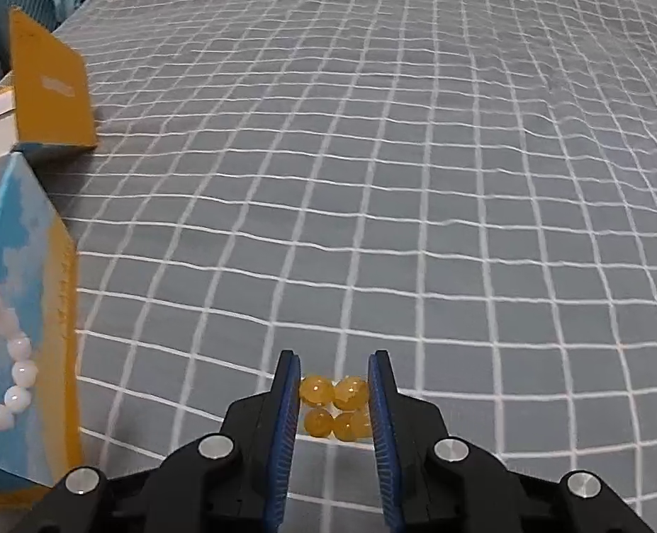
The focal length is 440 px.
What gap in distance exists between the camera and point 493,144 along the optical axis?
40.5 centimetres

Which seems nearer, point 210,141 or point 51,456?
point 51,456

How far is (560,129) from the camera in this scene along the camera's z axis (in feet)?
1.390

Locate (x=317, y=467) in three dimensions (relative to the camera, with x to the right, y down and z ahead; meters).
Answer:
(-0.007, 0.117, 0.234)

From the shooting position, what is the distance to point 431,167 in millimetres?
387

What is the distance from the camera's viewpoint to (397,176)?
0.382m

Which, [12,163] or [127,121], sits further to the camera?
[127,121]

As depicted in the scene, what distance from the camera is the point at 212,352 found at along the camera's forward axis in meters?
0.281

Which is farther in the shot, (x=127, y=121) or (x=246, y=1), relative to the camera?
(x=246, y=1)

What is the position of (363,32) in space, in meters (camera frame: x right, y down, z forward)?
(0.051, -0.353, 0.592)

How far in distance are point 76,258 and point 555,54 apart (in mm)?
681

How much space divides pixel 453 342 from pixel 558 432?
0.300 ft

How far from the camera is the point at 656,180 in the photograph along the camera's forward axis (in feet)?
1.196

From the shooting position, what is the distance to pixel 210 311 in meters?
0.300

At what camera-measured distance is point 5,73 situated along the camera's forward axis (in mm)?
728

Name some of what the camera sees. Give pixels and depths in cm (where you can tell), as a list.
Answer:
- yellow bead bracelet (334, 408)
- grey checked bedspread (434, 152): 40.2 cm

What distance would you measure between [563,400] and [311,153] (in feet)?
1.000

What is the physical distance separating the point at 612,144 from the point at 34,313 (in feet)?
1.872
